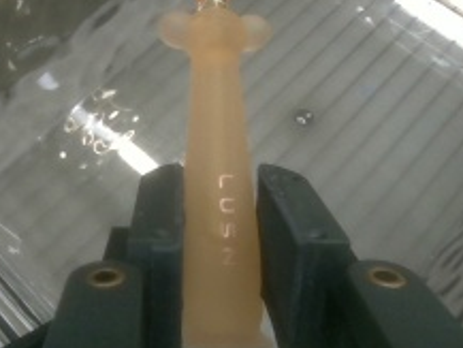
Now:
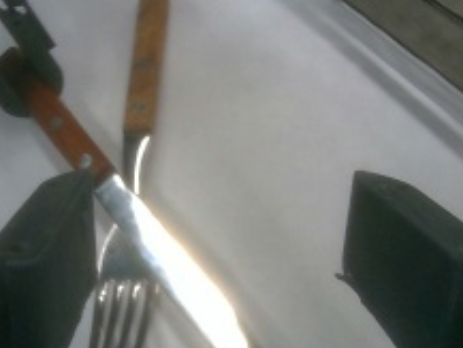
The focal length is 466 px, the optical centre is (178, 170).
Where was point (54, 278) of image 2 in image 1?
on the gripper
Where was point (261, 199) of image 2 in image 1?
out of view
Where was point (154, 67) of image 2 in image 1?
out of view
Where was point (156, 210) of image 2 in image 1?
out of view
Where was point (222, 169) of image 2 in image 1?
out of view
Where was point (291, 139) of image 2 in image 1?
out of view
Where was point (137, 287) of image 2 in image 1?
out of view
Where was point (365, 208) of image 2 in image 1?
on the gripper
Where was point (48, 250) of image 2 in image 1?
on the gripper
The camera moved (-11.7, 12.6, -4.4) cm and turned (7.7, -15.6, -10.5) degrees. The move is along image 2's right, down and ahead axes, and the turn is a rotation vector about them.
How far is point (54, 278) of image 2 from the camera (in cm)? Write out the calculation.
Match in image 1: it moves with the camera, so can't triangulate
Depth ≈ 7.2 cm
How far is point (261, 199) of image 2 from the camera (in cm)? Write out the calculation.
Match in image 1: out of view, so can't triangulate
Depth ≈ 18.9 cm
